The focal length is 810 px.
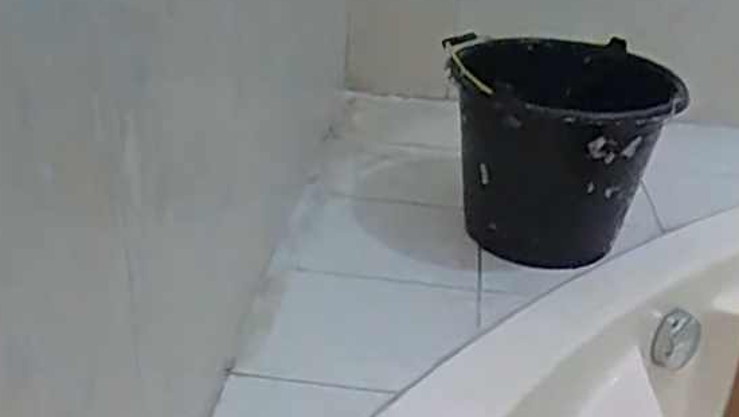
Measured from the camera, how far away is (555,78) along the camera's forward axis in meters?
1.071

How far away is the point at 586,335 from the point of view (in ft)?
2.944

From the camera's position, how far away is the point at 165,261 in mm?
1196

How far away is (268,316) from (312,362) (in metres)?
0.082

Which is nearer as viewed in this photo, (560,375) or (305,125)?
(560,375)

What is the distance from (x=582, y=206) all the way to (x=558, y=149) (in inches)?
3.60

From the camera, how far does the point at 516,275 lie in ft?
3.302

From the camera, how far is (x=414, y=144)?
1358 millimetres

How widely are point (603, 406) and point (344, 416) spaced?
0.301m

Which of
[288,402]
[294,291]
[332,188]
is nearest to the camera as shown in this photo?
[288,402]

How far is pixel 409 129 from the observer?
1.400m

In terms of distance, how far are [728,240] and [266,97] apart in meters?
0.649

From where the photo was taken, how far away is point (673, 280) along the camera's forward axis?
102.1 cm

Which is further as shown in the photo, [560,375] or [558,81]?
[558,81]

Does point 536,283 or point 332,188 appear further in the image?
point 332,188

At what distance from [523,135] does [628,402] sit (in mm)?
318

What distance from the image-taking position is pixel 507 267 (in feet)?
3.388

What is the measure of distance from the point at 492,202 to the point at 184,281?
522 millimetres

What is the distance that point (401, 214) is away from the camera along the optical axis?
113.6 centimetres

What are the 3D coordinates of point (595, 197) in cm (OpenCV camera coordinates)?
(26.8, -1.4, 96.3)

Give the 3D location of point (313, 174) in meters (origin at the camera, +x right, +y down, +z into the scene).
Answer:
(-0.083, -0.051, 1.214)

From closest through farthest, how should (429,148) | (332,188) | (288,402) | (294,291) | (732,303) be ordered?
(288,402) → (294,291) → (732,303) → (332,188) → (429,148)

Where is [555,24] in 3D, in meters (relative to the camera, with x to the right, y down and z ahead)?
(0.300, -0.296, 1.310)
